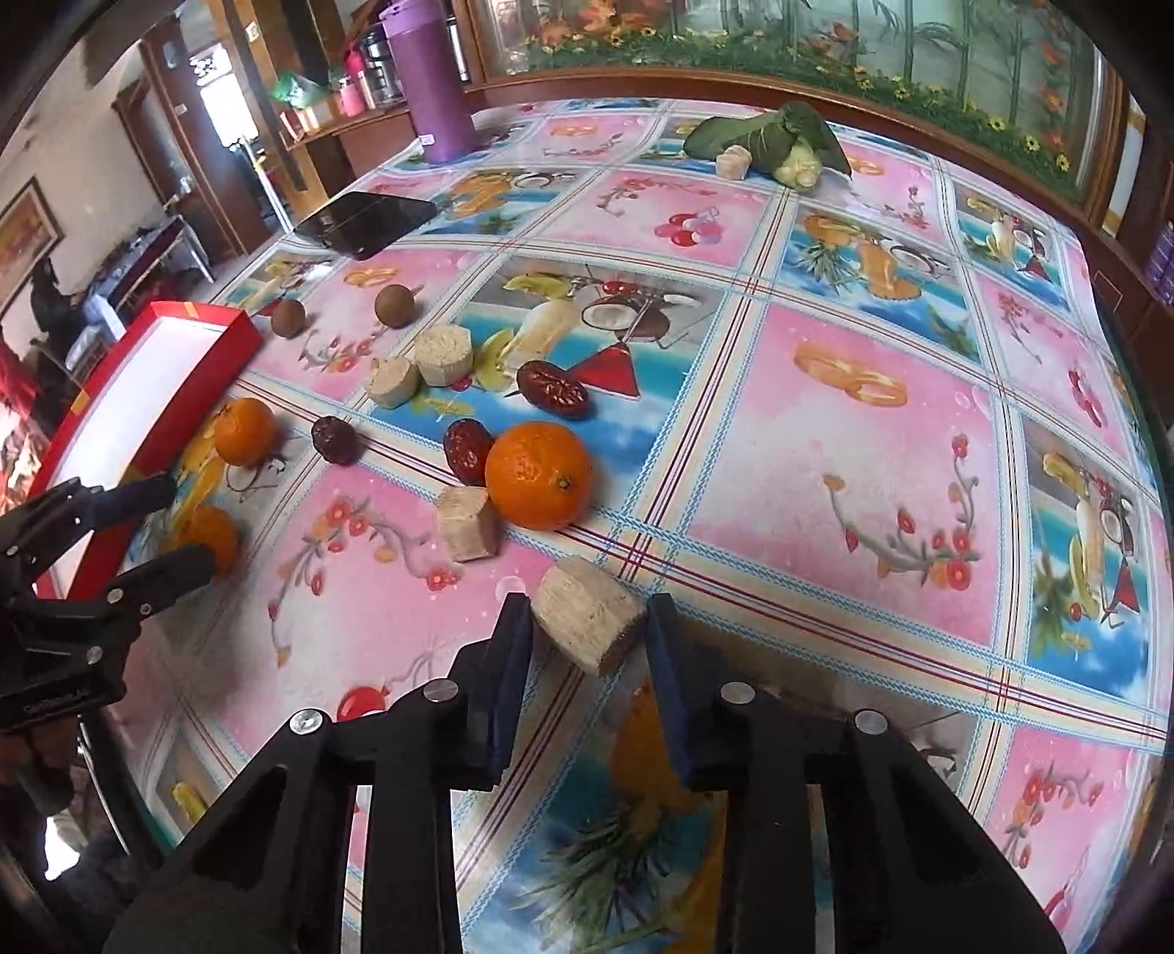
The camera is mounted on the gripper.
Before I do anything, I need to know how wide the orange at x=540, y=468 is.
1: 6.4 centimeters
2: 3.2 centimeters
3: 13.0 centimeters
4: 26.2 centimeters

2: 3.2 centimeters

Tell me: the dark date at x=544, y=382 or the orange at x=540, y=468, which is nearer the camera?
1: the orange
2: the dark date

1: the orange

